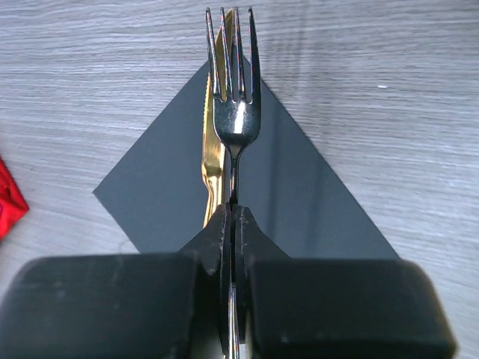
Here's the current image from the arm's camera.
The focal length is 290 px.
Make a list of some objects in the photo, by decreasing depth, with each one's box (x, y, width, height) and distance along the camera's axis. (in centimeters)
1. red cloth: [0, 159, 29, 81], 33.1 cm
2. dark gray square mat: [94, 64, 303, 194], 25.6 cm
3. gold knife: [201, 9, 32, 218], 21.6 cm

